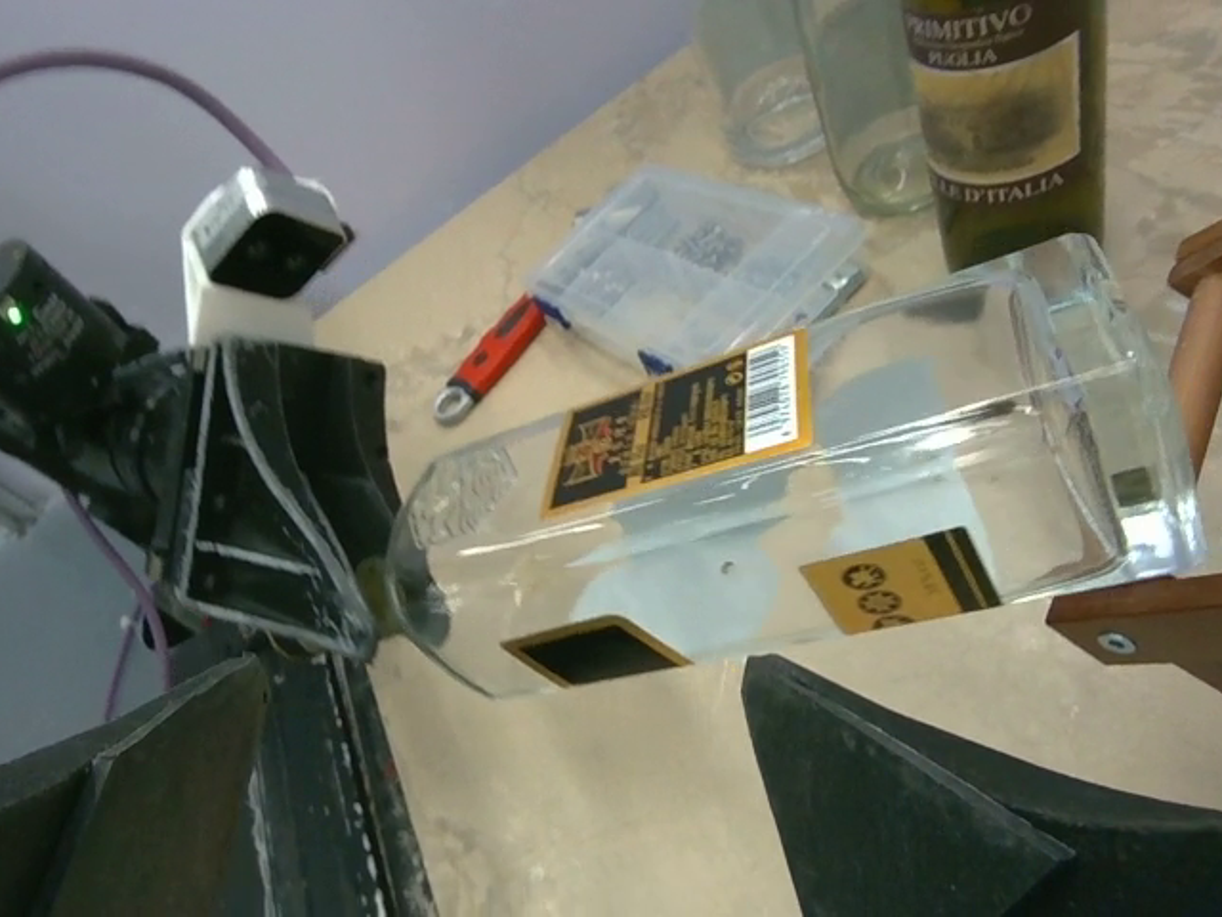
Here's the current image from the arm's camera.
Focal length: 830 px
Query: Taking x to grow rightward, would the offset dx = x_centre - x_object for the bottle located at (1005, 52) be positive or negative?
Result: negative
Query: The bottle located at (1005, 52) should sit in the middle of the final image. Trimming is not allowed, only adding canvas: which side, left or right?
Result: right
